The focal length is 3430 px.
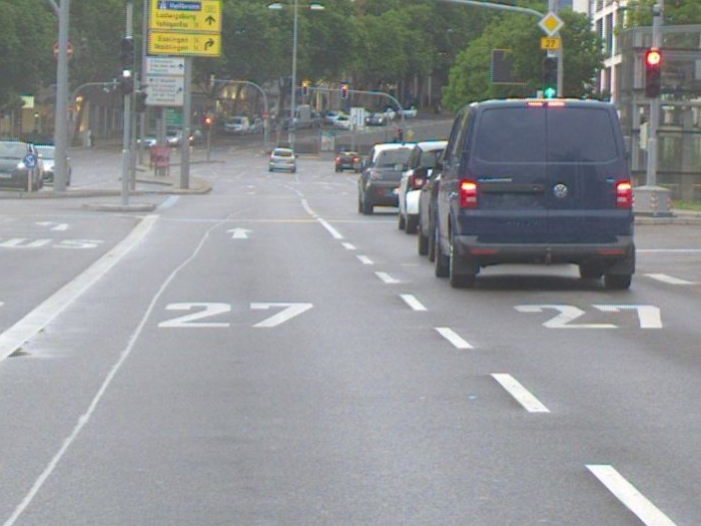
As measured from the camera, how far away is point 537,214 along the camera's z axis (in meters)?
35.0

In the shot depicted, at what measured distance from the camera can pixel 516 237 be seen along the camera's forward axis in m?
35.0

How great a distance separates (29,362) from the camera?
22.8 meters

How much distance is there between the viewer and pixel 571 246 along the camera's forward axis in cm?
3498

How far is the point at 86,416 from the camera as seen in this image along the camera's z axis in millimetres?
18693

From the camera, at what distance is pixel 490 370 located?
22.3 meters

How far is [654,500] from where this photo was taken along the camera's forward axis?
587 inches

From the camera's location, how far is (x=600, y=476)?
15.9 meters
